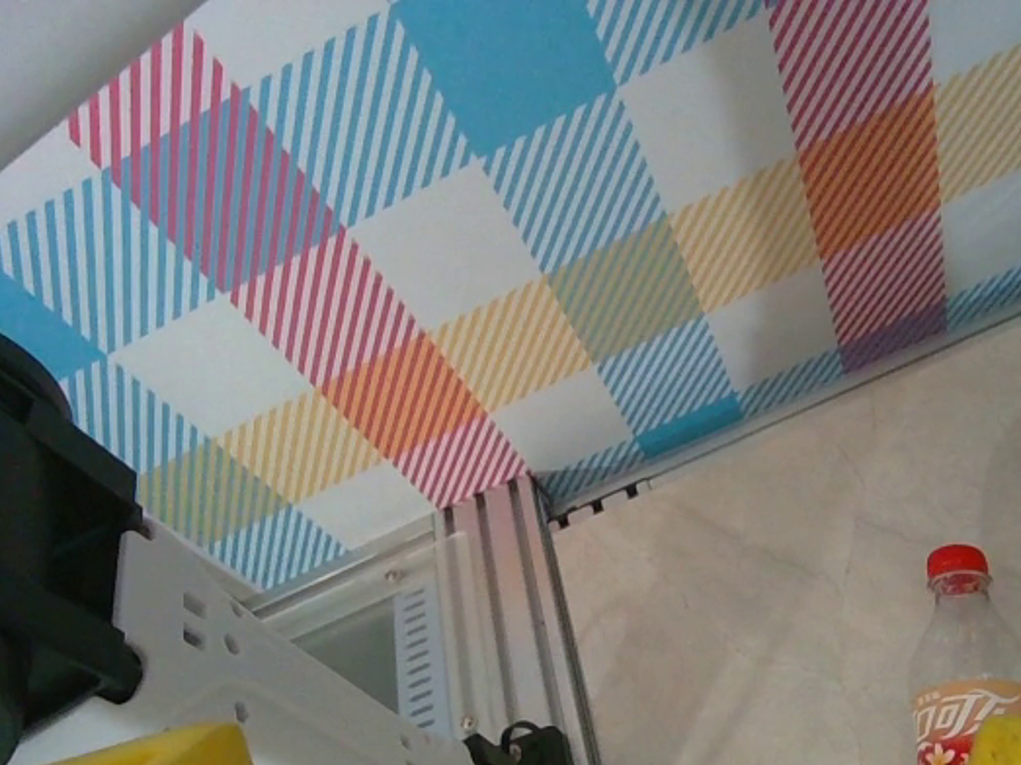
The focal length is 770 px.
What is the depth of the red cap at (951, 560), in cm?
38.5
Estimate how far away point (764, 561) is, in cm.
49.7
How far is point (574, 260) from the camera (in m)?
0.49
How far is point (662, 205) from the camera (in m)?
0.48
